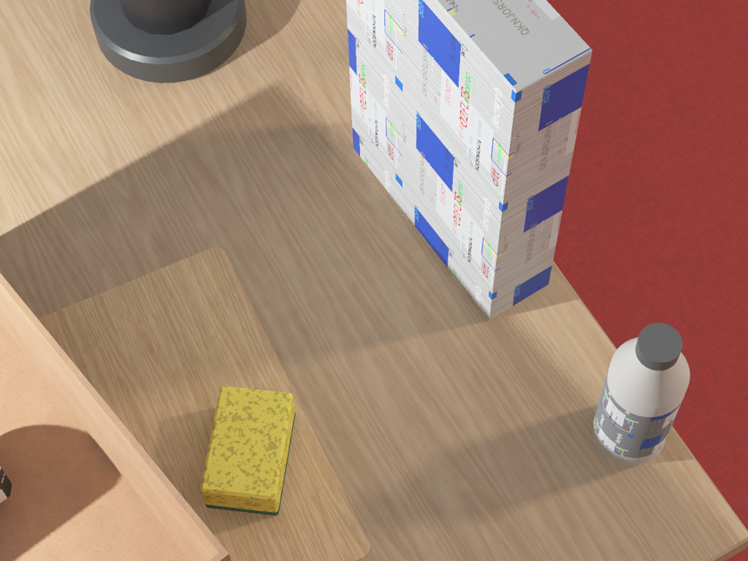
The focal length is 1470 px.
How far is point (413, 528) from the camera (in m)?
1.092
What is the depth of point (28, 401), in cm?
114.3
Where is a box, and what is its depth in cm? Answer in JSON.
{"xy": [471, 129], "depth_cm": 100.1}
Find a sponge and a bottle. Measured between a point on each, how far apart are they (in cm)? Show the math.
Sponge: at (248, 451), depth ≈ 108.3 cm
Bottle: at (641, 396), depth ≈ 101.7 cm
Offset in the image plane ≈ 28.1 cm
Depth offset = 108.3 - 101.7 = 6.6 cm
Distance = √(offset in the image plane² + depth offset²) = √(28.1² + 6.6²) = 28.9 cm
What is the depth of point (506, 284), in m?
1.137
